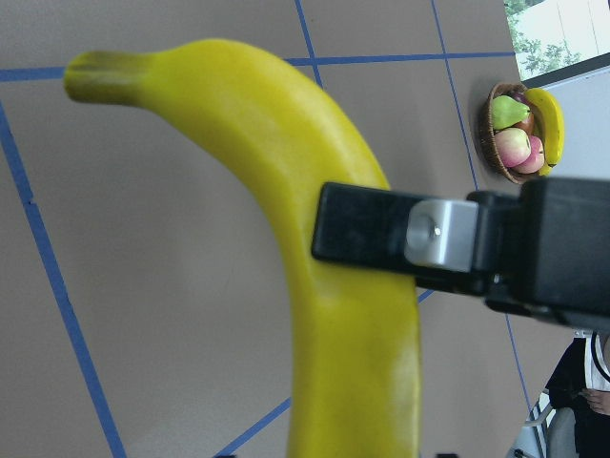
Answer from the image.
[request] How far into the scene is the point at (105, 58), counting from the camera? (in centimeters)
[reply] Estimated at 16.4 cm.
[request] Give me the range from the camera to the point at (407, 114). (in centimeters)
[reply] Maybe 76.5 cm.
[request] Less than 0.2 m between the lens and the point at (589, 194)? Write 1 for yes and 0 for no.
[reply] 1
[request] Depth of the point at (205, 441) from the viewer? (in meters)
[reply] It's about 0.446 m away.
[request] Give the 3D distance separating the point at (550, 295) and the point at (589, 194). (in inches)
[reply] It's about 1.1 in.
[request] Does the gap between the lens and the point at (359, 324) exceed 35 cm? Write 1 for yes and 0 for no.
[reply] 0
